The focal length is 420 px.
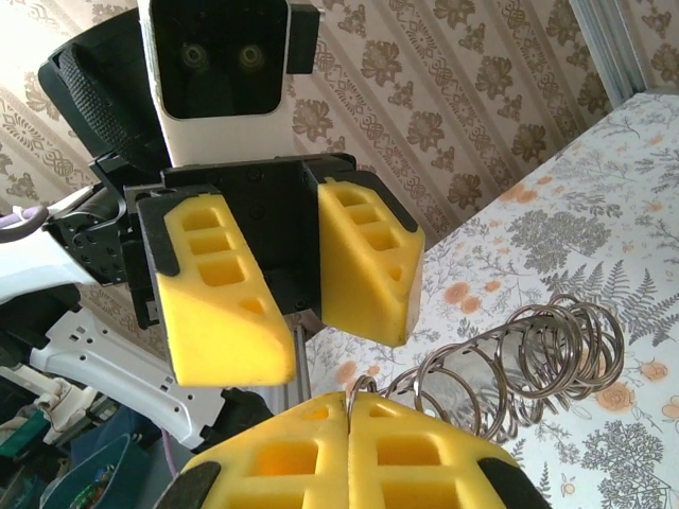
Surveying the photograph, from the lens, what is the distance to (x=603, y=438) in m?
0.344

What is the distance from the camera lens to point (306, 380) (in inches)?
26.77

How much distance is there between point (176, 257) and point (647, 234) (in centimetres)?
52.4

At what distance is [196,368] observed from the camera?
106mm

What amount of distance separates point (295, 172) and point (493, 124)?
2.154ft

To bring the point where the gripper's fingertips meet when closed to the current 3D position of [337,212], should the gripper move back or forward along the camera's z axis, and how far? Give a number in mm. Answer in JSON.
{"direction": "forward", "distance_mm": 46}

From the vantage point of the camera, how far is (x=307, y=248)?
172 mm

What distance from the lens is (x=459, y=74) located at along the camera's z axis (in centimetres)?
68.1

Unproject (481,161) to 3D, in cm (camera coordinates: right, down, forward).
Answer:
(25.1, -16.7, 74.8)

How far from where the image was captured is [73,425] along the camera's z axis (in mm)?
1189

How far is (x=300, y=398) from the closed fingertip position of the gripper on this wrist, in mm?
594

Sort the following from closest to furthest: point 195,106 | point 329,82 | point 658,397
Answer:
point 195,106, point 658,397, point 329,82

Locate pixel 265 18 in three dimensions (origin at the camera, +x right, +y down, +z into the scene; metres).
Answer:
(-0.025, -0.076, 0.133)

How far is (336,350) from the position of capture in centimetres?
68.4

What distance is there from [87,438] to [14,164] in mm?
602

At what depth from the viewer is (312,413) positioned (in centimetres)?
8.0

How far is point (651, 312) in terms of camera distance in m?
0.396

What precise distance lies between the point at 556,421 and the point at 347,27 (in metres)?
0.592

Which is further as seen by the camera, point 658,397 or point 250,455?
point 658,397

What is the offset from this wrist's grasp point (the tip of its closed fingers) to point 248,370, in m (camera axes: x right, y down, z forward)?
(-0.024, -0.007, 0.008)

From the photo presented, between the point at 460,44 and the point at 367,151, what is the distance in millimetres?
224

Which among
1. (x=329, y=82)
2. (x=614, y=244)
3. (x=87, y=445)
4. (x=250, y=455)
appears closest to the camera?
(x=250, y=455)

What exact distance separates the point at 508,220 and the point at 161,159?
1.839 feet

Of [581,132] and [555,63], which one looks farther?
[581,132]

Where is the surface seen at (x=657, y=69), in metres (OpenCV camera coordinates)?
(0.504, -0.296, 0.656)

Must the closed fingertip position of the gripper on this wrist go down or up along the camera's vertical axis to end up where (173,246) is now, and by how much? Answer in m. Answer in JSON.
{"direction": "up", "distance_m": 0.038}

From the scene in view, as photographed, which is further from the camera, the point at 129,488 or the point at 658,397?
the point at 129,488
